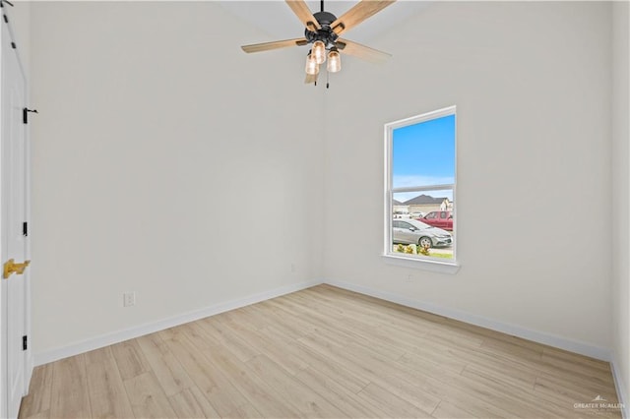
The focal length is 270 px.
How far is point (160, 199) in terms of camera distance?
277 cm

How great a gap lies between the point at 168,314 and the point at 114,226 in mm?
1032

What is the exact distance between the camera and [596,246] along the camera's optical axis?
220 cm

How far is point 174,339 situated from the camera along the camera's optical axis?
255cm

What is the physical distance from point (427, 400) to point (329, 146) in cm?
347

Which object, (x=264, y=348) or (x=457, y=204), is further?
(x=457, y=204)

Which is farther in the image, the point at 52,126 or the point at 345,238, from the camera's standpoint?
the point at 345,238

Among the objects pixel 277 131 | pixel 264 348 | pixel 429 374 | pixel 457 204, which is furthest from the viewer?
pixel 277 131

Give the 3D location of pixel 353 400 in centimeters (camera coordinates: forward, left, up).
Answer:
(174, -25, -122)

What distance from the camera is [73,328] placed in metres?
2.30

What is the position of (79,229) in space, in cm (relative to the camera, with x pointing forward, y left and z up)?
(233, 201, -17)

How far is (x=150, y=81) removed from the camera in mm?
2697

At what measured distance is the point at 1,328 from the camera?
1262mm

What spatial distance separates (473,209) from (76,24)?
13.2ft

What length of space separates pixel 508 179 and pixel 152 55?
3.69 meters

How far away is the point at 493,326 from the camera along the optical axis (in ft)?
8.87

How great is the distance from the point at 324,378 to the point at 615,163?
8.72 ft

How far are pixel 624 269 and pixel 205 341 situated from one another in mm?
3190

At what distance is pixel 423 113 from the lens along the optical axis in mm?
3242

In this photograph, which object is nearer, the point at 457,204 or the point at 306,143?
the point at 457,204

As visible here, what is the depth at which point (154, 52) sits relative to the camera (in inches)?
107

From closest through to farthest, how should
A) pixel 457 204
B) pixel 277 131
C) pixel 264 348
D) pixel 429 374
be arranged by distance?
pixel 429 374 → pixel 264 348 → pixel 457 204 → pixel 277 131

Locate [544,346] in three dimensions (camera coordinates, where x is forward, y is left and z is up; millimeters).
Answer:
(2381, -2002, -1196)
